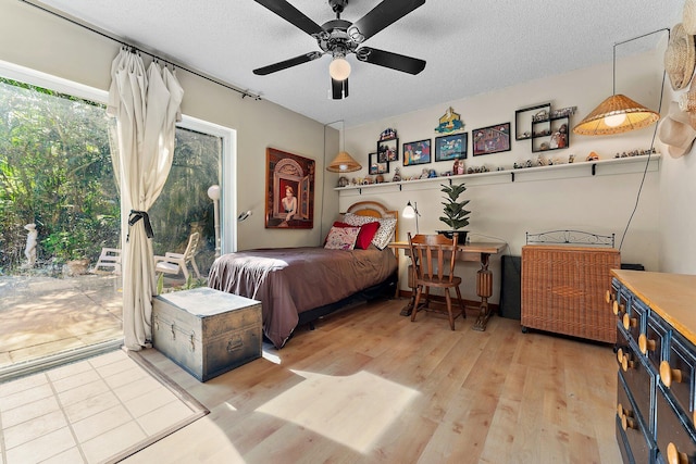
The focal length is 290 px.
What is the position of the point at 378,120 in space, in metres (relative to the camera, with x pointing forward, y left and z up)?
(4.08, -0.43, 1.57)

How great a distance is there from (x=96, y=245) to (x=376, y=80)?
2882 millimetres

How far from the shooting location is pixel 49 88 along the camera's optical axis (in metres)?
2.08

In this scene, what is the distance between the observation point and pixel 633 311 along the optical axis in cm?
95

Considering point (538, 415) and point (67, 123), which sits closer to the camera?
point (538, 415)

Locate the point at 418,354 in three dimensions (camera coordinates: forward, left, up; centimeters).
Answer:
(217, -52, -91)

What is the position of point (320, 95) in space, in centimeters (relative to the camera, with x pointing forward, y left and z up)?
(330, 31, 156)

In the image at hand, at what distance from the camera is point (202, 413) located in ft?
4.87

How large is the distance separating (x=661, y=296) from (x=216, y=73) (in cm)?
343

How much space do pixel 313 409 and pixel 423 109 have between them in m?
3.50

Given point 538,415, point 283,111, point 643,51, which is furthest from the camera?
point 283,111

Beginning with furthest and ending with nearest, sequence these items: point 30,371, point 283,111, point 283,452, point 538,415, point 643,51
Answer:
point 283,111 → point 643,51 → point 30,371 → point 538,415 → point 283,452

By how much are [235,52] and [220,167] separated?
44.9 inches

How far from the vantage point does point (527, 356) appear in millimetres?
2125

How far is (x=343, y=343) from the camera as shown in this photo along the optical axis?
2.35m

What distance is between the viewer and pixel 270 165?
3.49 meters

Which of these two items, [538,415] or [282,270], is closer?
[538,415]

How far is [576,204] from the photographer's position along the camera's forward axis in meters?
2.80

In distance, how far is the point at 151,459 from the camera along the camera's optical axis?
3.94 ft

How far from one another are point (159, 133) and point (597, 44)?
3.65m

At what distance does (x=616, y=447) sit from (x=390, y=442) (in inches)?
38.0

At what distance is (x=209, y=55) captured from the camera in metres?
2.55

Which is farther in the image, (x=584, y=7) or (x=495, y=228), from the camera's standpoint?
(x=495, y=228)
